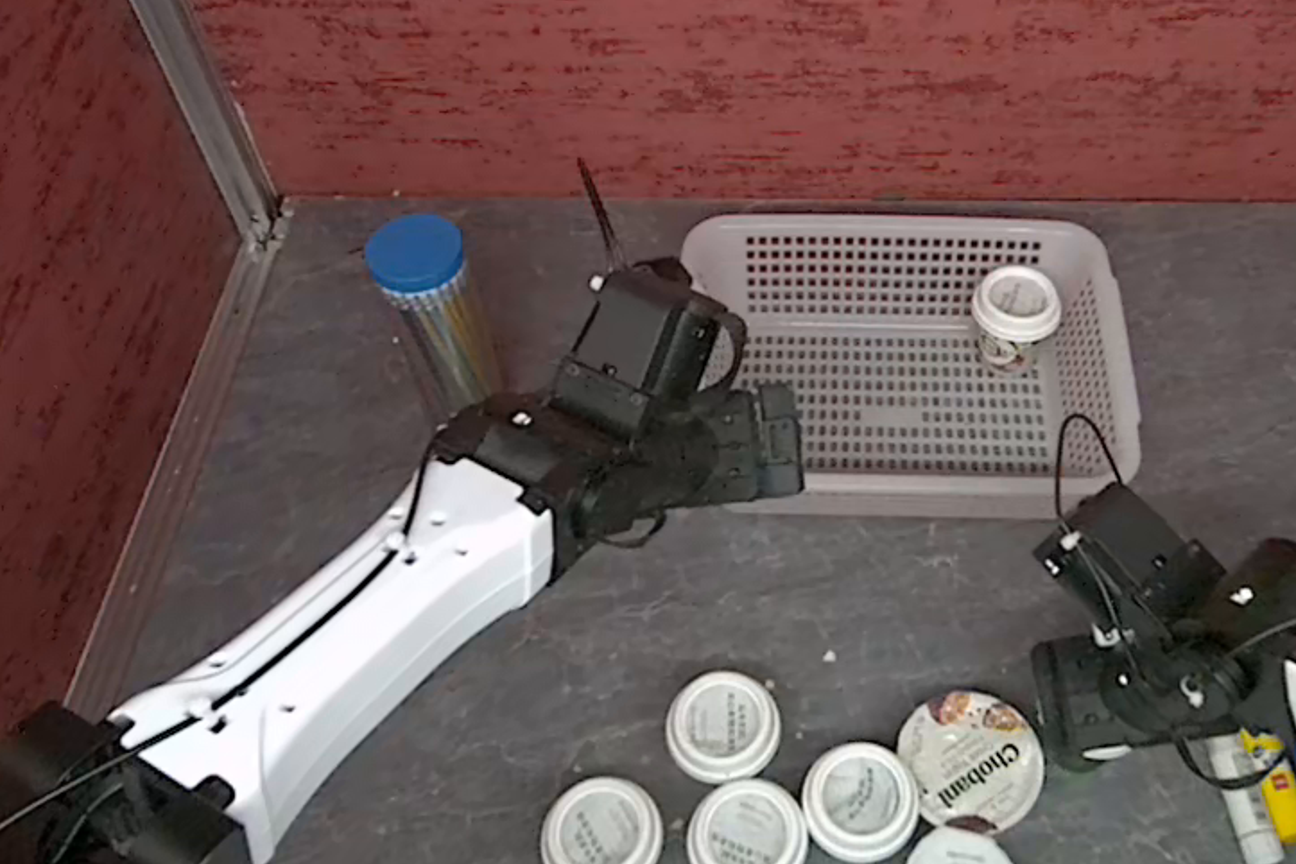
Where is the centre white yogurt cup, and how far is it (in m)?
(863, 800), 0.820 m
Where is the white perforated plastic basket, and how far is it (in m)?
(872, 323), 1.130 m
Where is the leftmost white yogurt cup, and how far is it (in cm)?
(603, 839), 80.1 cm
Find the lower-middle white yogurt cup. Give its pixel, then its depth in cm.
(746, 839), 80.0 cm
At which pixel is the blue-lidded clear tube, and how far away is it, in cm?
(420, 259), 91.1 cm
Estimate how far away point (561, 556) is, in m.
0.592
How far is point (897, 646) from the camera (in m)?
0.952
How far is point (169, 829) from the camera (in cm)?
41.8
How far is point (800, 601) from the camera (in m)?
0.979
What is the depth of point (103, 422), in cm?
102.4
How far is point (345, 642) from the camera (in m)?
0.491
